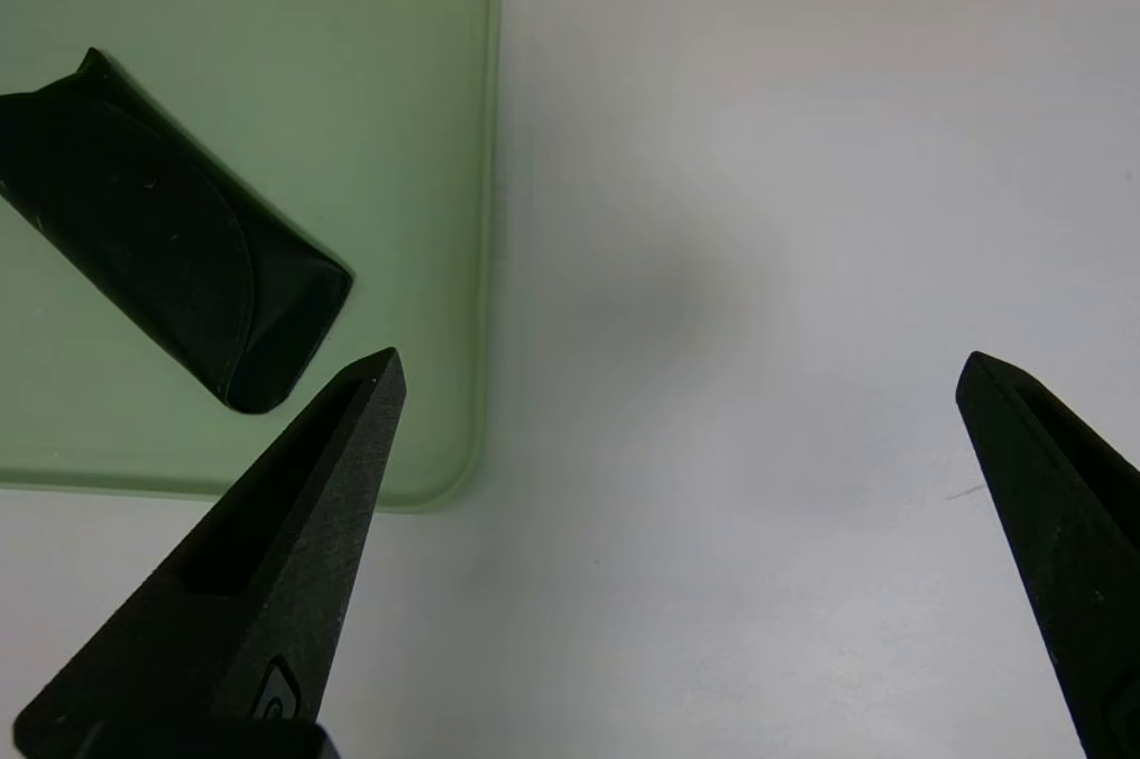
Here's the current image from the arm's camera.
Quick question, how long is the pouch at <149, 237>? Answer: Around 16 centimetres.
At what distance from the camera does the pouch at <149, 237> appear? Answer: Around 29 centimetres.
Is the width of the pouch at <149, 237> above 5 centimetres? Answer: Yes.
